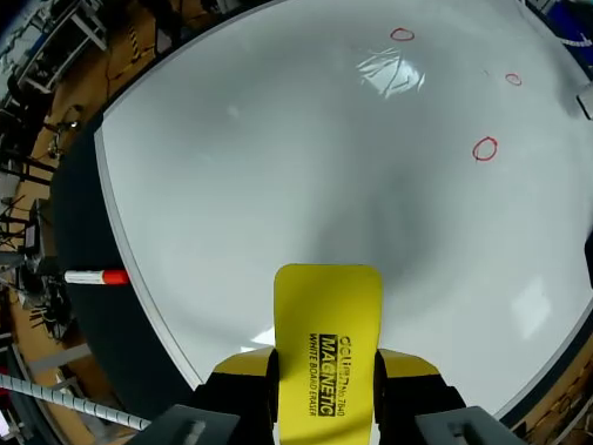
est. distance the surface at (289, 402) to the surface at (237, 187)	16.2 centimetres.
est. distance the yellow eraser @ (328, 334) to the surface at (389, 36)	29.5 centimetres.
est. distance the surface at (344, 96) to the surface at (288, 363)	21.1 centimetres.
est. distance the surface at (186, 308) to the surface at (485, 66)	42.0 centimetres.
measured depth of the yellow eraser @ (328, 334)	10.2 centimetres.
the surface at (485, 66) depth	19.0 centimetres.
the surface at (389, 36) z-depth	20.8 centimetres.
